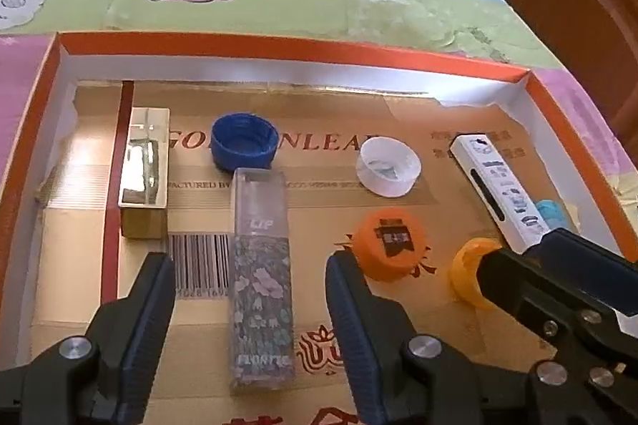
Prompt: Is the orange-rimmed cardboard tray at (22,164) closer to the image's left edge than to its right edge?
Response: yes

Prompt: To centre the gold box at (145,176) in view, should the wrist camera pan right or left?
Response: left

